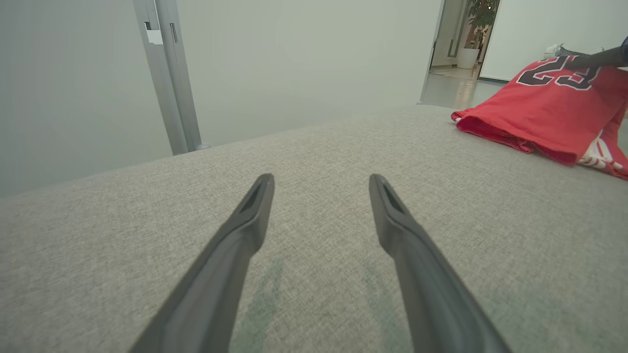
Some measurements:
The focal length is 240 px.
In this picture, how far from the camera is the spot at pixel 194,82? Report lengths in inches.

approximately 20.9 in

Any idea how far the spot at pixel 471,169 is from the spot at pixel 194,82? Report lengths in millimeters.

approximately 552 mm

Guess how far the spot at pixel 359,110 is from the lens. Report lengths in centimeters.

approximately 89.3 cm

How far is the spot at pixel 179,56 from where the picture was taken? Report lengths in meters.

approximately 0.494 m

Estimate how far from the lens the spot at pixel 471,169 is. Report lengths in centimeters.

approximately 22.6 cm

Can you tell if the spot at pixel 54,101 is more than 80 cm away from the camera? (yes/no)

no

